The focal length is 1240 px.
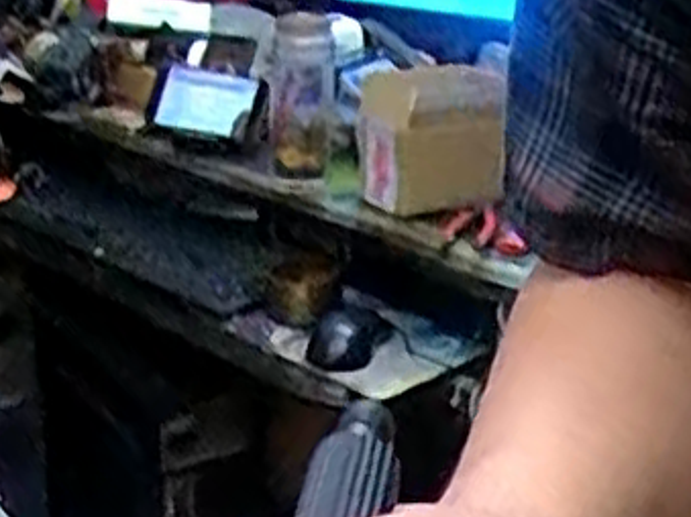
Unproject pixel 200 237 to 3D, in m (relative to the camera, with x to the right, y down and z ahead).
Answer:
(-0.197, -0.029, 1.675)

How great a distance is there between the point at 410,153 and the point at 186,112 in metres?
0.36

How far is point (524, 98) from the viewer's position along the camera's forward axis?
43.0 centimetres

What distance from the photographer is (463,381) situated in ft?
3.88

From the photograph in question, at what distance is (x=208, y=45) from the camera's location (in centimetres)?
149.7

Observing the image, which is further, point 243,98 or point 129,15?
point 129,15

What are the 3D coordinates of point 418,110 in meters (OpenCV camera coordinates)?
(0.070, -0.141, 1.188)

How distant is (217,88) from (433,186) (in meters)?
0.37

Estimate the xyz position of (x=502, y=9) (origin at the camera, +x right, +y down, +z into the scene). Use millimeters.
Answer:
(195, -310, 1557)

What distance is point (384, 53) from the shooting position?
1.51m

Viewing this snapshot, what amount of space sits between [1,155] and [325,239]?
0.55m

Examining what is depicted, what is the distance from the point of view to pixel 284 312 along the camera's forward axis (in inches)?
48.99

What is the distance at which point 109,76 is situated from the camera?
1538 millimetres

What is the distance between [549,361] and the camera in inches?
15.98

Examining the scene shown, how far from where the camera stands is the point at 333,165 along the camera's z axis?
1.30 m

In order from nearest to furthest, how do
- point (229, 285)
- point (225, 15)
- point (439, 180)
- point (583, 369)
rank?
point (583, 369) → point (439, 180) → point (229, 285) → point (225, 15)

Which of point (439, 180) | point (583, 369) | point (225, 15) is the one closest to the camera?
point (583, 369)

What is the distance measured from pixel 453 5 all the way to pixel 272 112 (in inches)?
12.59

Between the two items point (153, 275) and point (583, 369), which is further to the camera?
point (153, 275)

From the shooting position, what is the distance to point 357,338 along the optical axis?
1202mm

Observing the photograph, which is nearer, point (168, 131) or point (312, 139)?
point (312, 139)

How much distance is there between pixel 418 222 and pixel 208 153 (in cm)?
34.0

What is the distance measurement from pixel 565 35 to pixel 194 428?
128.6 centimetres
